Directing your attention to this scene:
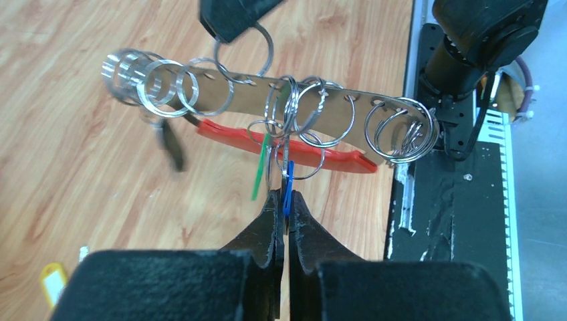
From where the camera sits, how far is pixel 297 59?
0.398 metres

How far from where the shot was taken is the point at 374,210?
31.4cm

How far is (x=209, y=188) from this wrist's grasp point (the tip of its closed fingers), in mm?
194

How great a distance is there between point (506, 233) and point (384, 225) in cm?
12.7

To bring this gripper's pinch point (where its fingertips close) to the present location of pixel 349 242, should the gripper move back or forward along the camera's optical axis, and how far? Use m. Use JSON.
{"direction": "forward", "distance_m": 0.151}

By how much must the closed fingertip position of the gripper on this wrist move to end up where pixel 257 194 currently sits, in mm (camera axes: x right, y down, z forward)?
(-33, 18, 171)

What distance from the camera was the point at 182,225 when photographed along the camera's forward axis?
0.306m

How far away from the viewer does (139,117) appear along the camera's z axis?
360 mm

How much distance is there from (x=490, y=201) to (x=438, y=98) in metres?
0.135

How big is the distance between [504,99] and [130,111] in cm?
48.1

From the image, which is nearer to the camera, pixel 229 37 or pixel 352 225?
pixel 229 37

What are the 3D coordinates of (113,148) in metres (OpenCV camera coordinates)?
(-0.209, -0.018, 0.343)

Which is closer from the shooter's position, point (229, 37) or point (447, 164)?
point (229, 37)

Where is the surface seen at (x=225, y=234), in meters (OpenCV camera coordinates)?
(-0.066, 0.075, 0.303)

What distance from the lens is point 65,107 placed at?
1.201ft

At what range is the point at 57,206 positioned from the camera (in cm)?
31.4

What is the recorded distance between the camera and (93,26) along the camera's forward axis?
0.423m

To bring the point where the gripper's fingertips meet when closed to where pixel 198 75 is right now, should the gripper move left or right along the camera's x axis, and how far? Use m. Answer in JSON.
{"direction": "left", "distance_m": 0.037}

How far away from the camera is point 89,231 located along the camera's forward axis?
0.994 ft

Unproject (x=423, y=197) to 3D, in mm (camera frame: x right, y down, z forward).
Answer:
(148, 38, 317)

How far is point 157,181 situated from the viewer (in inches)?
12.83

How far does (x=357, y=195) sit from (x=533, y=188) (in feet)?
0.649

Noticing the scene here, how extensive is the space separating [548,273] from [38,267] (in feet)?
1.676

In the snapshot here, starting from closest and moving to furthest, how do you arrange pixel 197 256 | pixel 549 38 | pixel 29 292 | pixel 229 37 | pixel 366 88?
1. pixel 197 256
2. pixel 229 37
3. pixel 29 292
4. pixel 366 88
5. pixel 549 38

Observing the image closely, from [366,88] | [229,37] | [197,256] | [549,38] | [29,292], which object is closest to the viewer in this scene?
[197,256]

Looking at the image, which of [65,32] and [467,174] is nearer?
[467,174]

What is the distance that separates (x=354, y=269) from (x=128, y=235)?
32.8 cm
